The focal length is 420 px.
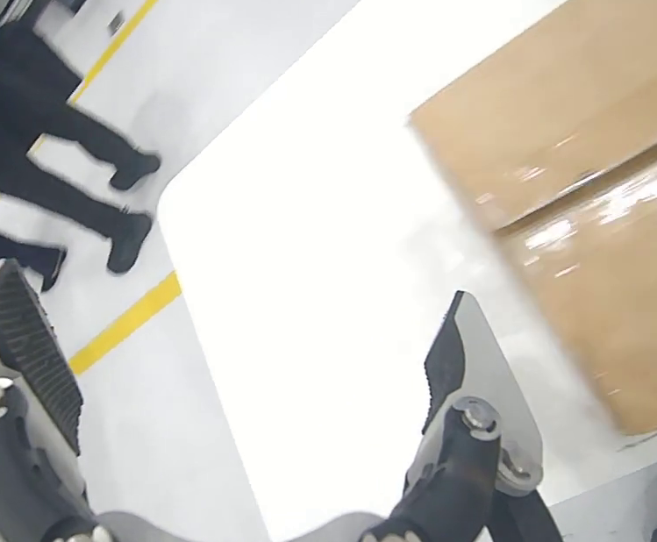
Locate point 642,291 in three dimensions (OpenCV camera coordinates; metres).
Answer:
(0.169, 0.011, 0.256)

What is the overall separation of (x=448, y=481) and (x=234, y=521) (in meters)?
1.209

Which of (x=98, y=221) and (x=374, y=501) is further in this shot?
(x=98, y=221)

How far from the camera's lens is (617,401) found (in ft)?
0.851

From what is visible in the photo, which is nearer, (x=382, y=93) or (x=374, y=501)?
(x=374, y=501)

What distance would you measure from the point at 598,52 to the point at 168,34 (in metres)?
1.971

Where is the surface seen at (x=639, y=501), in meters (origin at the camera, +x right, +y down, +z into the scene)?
(0.554, 0.411, 0.819)

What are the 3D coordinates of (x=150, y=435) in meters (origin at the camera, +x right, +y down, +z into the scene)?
(-0.571, 0.539, 1.274)

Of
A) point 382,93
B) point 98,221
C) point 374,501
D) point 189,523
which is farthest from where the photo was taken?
point 98,221

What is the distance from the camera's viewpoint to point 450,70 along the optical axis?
49.8cm

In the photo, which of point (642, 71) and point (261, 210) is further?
point (261, 210)

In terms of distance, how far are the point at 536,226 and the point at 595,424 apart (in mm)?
202

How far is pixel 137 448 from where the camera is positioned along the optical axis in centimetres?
128.0

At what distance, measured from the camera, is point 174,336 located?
1352 mm

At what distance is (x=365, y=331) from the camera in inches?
18.61

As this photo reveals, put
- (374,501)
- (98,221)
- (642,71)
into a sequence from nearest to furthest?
1. (642,71)
2. (374,501)
3. (98,221)

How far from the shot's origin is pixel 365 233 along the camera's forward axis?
500 millimetres

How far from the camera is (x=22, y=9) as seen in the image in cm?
226.7

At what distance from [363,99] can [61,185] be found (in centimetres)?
117.2

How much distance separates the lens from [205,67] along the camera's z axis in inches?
63.73

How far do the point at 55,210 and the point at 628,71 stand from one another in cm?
148.3

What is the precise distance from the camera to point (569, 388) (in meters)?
0.391

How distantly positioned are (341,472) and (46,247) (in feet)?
5.870
